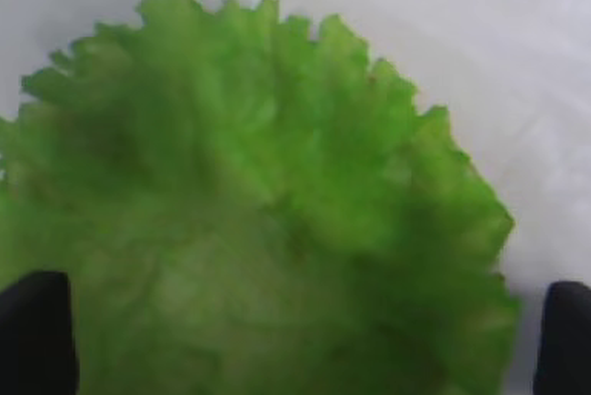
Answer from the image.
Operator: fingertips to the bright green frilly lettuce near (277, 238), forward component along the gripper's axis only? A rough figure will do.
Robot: Close to 1 in.
